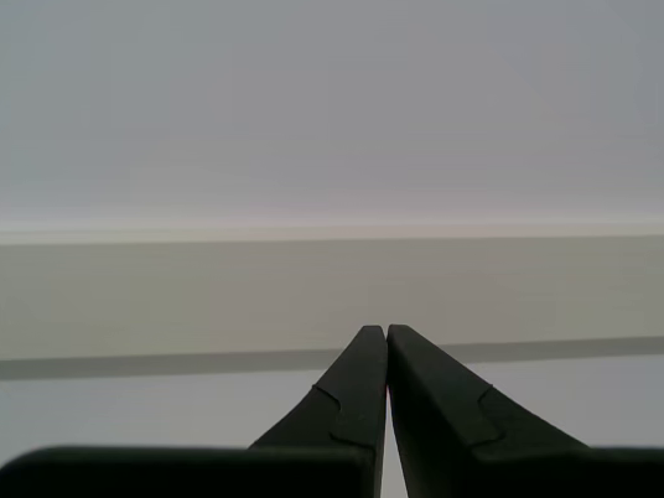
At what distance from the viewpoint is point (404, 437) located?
0.085m

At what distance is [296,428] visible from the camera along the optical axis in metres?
0.060

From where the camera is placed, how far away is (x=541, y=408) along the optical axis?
521mm

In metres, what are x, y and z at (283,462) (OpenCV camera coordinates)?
(-0.003, 0.015, 0.033)

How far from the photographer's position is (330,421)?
0.061 m

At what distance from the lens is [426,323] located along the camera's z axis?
18.70 inches

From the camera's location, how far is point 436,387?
0.235 feet

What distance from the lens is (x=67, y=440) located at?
1.631 feet

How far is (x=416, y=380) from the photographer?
0.249 feet

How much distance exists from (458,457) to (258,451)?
34 millimetres

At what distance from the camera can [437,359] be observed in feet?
0.271

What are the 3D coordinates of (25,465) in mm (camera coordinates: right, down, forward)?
(-21, 15, 32)

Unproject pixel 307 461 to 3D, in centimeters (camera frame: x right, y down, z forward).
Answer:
(-0.2, 1.5, 3.3)
